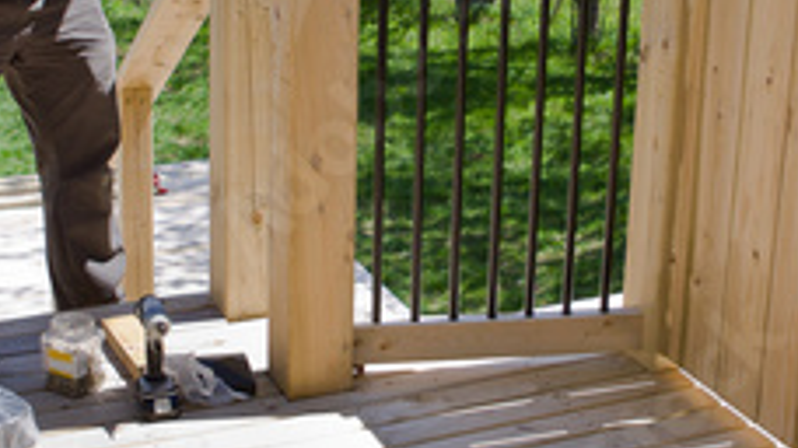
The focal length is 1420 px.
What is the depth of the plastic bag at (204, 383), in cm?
268.0
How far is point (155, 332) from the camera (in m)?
2.60
